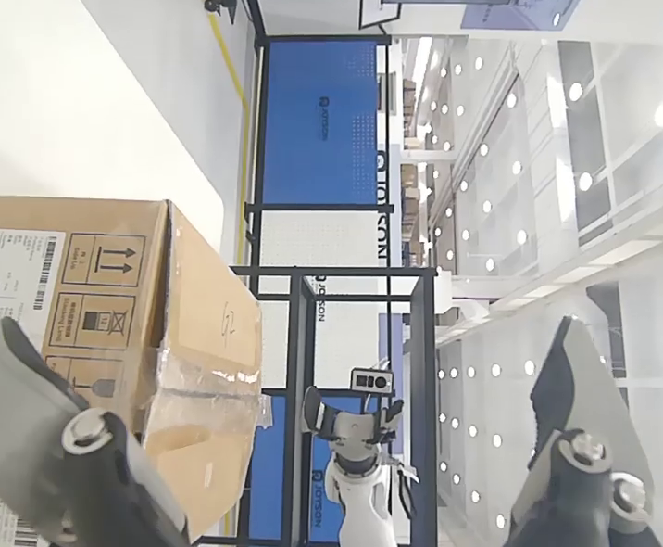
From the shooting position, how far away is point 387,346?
3299 mm

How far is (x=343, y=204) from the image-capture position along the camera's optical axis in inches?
137.45

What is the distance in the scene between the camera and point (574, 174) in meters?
4.979

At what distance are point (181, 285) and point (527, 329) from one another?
623.5 cm

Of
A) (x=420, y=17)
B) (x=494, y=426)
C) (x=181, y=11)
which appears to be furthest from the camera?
(x=494, y=426)

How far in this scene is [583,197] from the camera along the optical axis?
16.164ft

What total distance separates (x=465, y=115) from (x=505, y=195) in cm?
115.7

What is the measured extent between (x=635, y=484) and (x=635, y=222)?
208.01 inches

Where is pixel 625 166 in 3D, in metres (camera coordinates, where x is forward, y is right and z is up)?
(4.625, 3.130, 1.146)

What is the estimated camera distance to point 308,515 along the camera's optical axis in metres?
1.285

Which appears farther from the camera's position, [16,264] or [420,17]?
[420,17]

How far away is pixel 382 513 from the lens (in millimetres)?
629

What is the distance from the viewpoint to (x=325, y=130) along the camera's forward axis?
3.624m

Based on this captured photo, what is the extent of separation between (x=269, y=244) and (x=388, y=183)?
3.407 feet

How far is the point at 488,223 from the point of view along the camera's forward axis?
235.67 inches

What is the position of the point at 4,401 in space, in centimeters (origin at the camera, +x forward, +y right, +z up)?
(8.2, -6.2, -2.4)

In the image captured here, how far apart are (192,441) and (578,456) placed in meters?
0.295

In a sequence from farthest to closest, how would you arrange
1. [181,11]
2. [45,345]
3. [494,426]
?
[494,426] > [181,11] > [45,345]

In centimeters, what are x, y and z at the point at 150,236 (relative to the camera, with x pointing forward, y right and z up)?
(26.5, -10.7, 2.1)

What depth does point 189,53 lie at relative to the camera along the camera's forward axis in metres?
2.433

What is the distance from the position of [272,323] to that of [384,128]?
5.853 ft

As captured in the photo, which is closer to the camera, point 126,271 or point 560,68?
point 126,271
